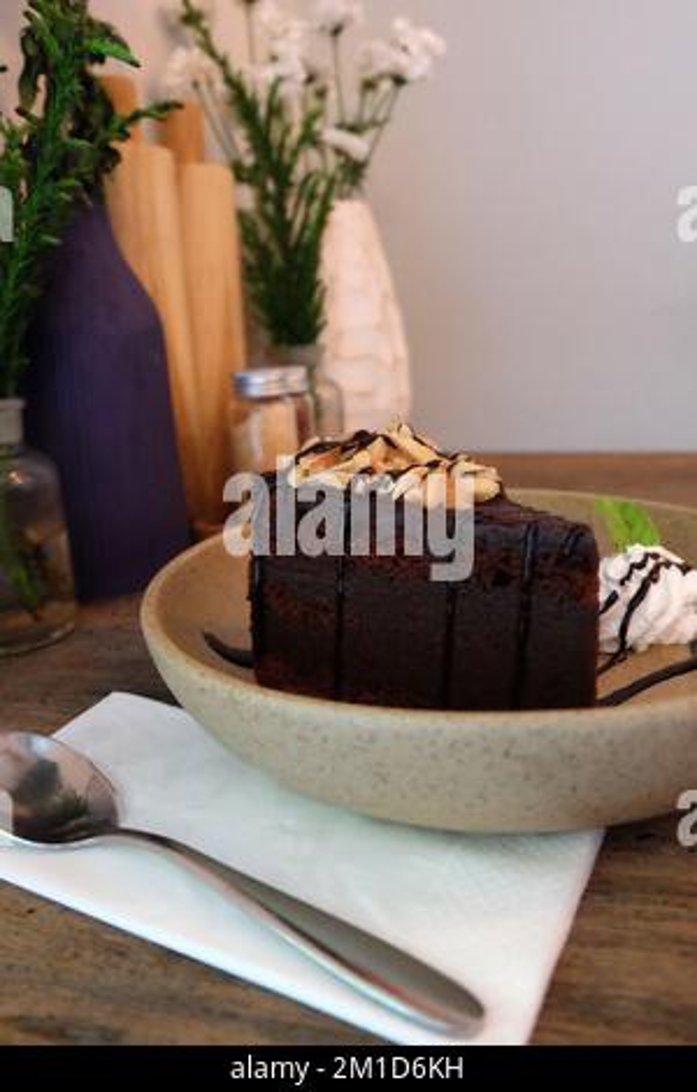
The real-world length of the jar lid at [272, 382] comes to approximately 36mm.
The width of the dessert slice at [419, 612] is 82mm.
When the jar lid at [272, 382] and the dessert slice at [419, 612] are compared by distance to the camera, the closer is the dessert slice.
